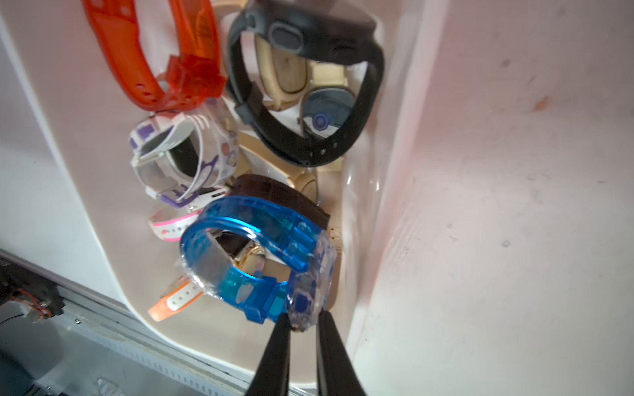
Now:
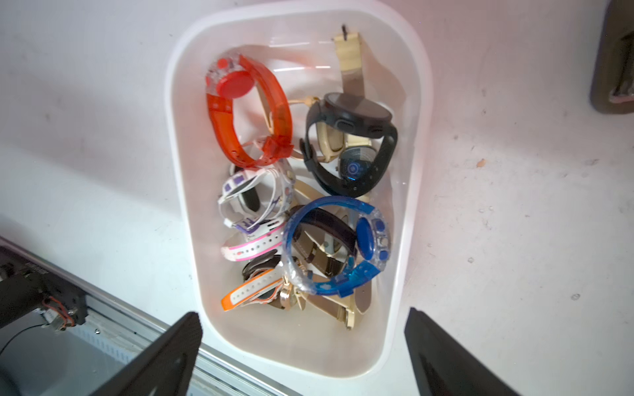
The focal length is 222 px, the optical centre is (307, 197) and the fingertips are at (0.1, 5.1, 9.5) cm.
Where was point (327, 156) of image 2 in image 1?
[277, 101]
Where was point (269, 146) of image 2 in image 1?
[176, 74]
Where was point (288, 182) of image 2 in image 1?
[225, 136]
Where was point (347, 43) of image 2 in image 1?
out of view
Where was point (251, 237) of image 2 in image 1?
[188, 210]
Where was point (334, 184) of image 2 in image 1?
[288, 144]
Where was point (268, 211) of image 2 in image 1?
[201, 177]
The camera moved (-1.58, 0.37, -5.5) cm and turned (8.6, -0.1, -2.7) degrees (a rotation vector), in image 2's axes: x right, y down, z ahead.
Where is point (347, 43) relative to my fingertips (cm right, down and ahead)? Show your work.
In image 1: out of view, so can't triangulate
Depth by eye ~ 13.4 cm
Right of the camera ~ 2.4 cm
Down from the camera ~ -8.7 cm
Offset = (right, down, depth) - fingertips = (2.4, -8.7, 13.4) - (0.1, 5.1, 9.5) = (2.3, -13.8, 3.9) cm
If I closed now, would that point be between the fingertips? no
